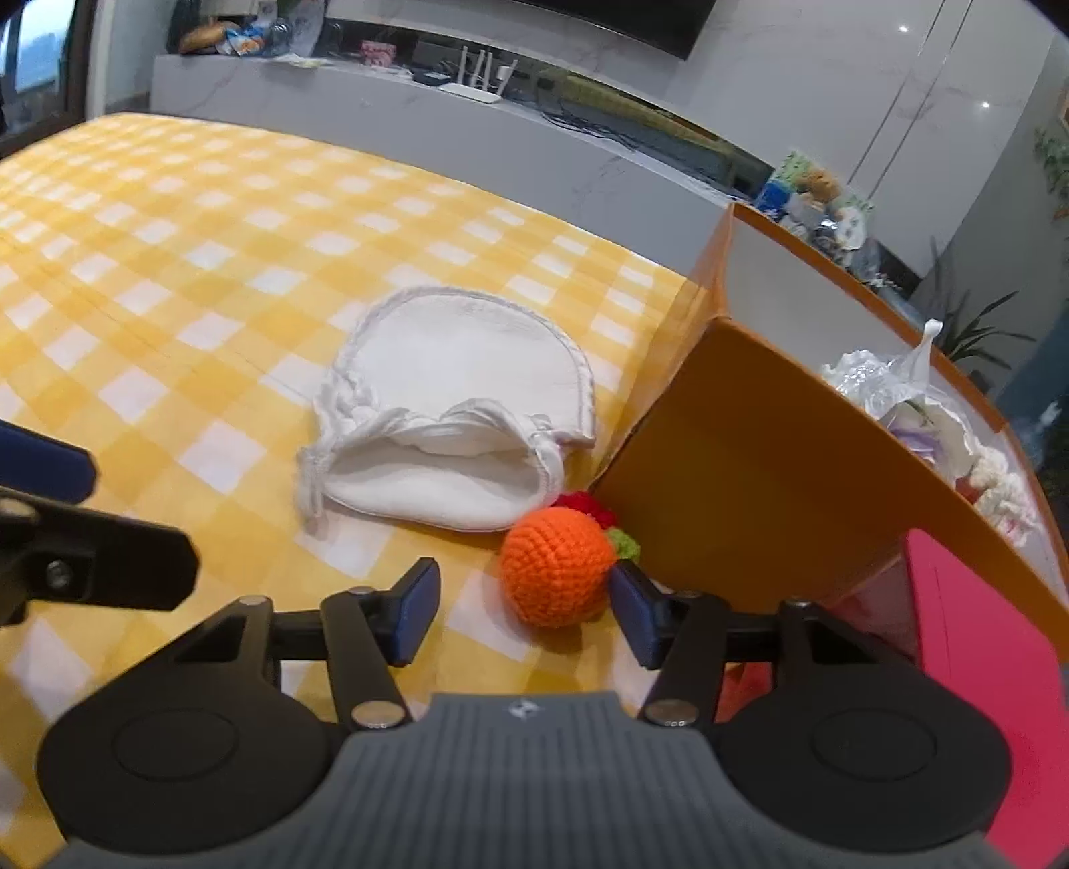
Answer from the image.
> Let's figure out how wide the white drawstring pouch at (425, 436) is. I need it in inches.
5.2 in
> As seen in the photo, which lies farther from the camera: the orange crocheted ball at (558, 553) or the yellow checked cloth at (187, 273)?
the yellow checked cloth
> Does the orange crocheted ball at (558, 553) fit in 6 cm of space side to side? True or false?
true
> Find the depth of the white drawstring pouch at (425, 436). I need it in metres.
0.187 m
